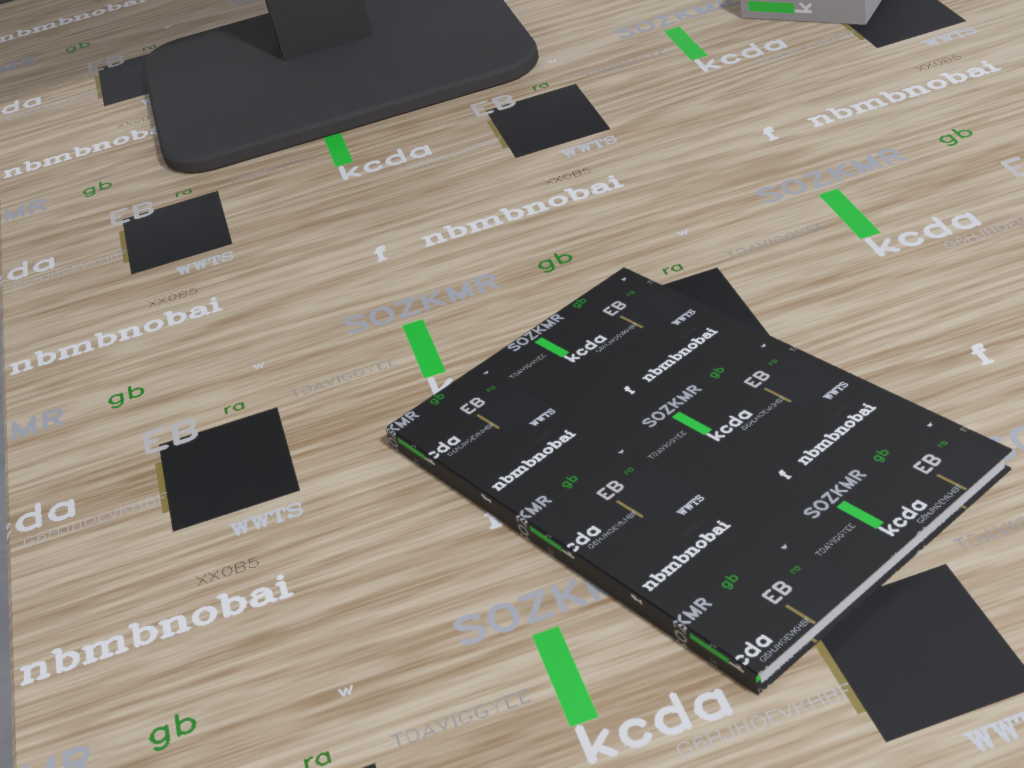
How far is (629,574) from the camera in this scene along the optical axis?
0.527 meters

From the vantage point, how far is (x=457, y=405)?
617 mm

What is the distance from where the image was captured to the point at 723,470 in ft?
1.836

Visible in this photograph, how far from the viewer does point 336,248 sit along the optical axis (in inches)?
29.42

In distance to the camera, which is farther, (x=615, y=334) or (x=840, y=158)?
(x=840, y=158)

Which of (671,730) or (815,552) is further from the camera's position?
(815,552)

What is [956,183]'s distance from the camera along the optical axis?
2.288 ft

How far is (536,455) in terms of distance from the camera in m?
0.585

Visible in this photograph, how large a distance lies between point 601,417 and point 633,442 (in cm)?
2.1

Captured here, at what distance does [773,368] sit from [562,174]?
8.15 inches

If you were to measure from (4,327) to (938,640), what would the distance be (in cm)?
47.4

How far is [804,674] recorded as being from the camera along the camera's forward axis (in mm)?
493

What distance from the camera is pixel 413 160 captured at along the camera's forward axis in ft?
2.634

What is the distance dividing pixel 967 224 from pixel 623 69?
0.799 feet

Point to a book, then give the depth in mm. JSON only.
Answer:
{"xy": [700, 469], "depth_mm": 562}

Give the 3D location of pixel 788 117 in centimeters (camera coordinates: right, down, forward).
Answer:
(14.0, -13.5, 77.0)

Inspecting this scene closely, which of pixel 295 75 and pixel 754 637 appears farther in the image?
pixel 295 75

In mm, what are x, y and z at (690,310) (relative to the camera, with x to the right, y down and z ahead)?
(75, -31, 640)
